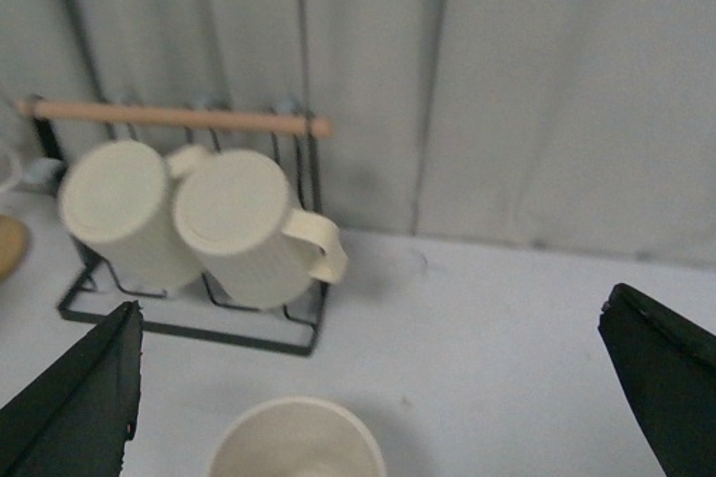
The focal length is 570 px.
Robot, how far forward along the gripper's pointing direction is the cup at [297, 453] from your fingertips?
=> 146 mm more.
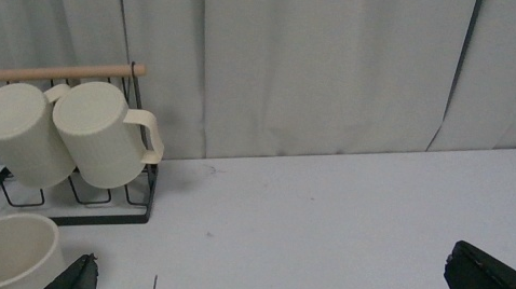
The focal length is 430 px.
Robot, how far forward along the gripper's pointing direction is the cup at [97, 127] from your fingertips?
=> 308 mm more.
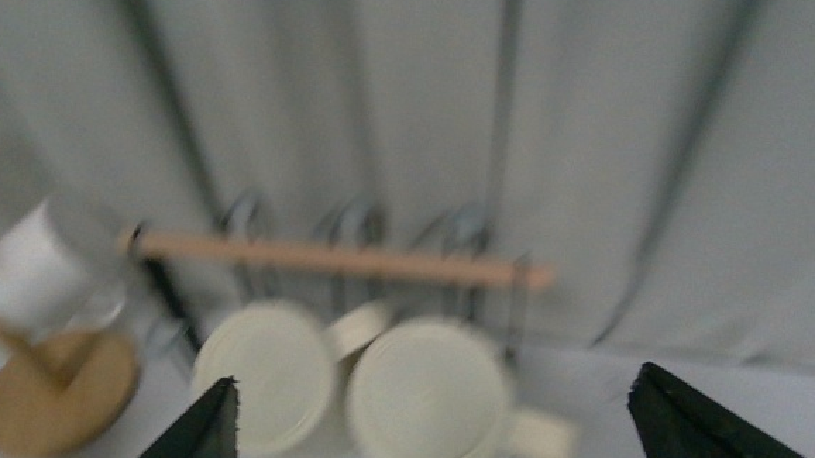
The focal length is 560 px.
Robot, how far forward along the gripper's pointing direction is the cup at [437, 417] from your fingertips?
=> 106 mm more.
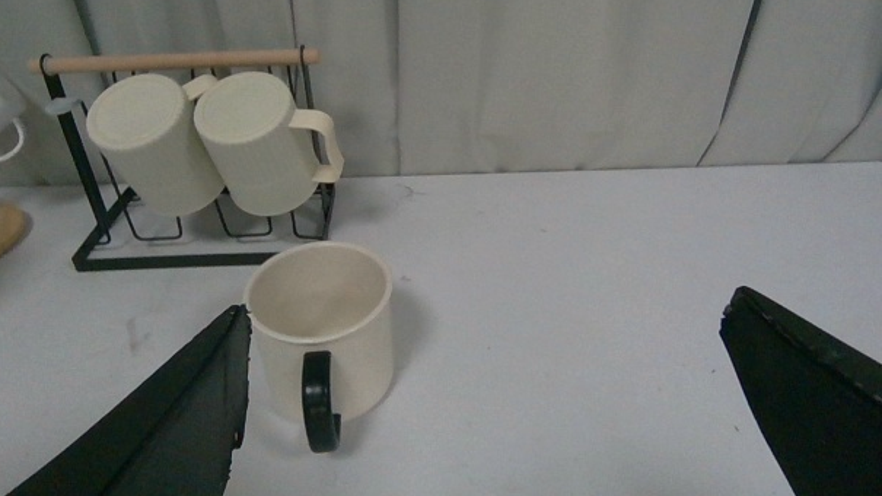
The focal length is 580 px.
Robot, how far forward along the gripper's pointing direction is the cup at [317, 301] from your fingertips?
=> 252 mm more.
